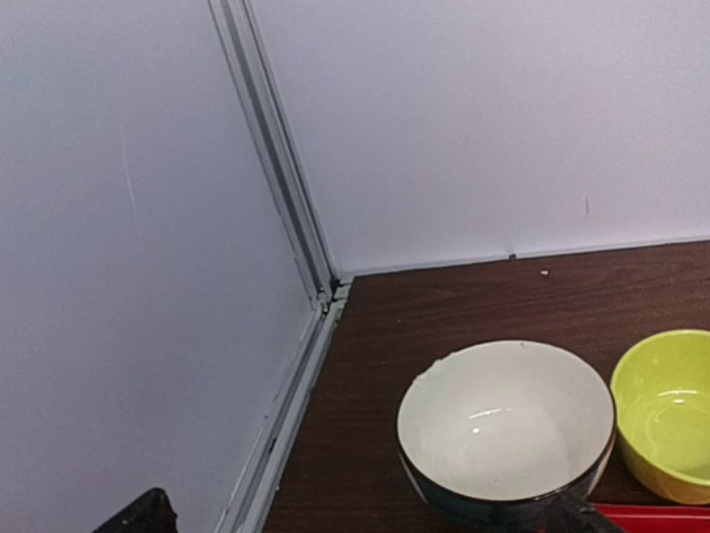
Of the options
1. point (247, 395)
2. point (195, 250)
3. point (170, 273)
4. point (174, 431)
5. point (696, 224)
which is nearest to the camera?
point (174, 431)

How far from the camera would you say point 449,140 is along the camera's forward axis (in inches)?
17.06

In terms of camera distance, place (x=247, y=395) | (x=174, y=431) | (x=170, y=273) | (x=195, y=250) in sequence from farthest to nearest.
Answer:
1. (x=247, y=395)
2. (x=195, y=250)
3. (x=170, y=273)
4. (x=174, y=431)

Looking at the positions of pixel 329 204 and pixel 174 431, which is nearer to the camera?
pixel 174 431

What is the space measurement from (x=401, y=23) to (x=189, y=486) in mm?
434

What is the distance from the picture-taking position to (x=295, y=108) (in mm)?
448

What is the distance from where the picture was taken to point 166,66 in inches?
11.90

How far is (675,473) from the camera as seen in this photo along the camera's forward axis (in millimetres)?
156

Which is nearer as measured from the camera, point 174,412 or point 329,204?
point 174,412

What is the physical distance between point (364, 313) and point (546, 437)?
232 millimetres

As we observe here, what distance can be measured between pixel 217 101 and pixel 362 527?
36.2 centimetres

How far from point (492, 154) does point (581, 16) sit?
172mm

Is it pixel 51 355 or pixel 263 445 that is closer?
pixel 51 355

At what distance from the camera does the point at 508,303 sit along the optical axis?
38.6 centimetres

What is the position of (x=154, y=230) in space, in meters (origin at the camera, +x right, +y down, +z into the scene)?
(-0.136, -0.025, 0.280)

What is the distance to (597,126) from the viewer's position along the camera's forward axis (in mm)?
390

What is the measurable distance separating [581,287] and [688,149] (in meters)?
0.21

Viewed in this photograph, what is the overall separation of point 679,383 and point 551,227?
0.25 m

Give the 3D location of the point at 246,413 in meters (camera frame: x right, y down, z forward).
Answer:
(-0.092, 0.123, 0.352)

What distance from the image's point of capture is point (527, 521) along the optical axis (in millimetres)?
166

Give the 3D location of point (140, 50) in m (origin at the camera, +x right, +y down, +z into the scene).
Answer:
(-0.156, -0.160, 0.273)

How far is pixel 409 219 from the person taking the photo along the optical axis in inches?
19.14

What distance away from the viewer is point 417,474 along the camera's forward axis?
19.3 cm
